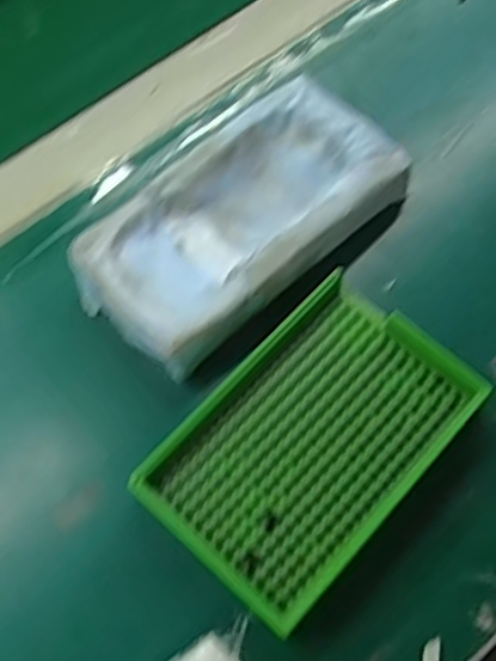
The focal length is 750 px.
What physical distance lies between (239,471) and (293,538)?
0.121 ft

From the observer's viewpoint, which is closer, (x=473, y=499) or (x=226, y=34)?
(x=473, y=499)

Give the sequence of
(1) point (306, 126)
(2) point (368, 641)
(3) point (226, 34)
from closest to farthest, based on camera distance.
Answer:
1. (2) point (368, 641)
2. (1) point (306, 126)
3. (3) point (226, 34)

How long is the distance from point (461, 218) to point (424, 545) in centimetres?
16.8

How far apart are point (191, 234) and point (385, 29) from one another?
0.178 m

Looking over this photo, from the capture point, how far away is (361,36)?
437mm

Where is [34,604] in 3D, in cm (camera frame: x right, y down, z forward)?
(-9.3, 12.0, 32.9)

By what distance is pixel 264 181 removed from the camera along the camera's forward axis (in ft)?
1.272

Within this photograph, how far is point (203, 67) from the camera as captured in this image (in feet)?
1.447

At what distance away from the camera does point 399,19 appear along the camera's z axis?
43.4 centimetres

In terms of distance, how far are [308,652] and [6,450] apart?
0.164 meters

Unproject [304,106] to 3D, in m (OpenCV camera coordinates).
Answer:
(0.029, -0.116, 0.394)

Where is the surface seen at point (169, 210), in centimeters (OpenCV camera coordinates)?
(-3.9, -5.9, 37.2)

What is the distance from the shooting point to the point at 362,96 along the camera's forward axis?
429 millimetres

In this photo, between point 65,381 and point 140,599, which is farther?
point 65,381

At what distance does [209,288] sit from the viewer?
357mm

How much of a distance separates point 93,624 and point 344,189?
0.757 feet

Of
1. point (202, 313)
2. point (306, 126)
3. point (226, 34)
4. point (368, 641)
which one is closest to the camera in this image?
point (368, 641)

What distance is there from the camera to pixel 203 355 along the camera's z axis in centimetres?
35.1

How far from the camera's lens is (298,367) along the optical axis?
0.349 meters

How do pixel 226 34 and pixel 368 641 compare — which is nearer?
pixel 368 641

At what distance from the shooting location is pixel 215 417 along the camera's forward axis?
0.340m

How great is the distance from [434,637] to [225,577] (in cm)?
9.2
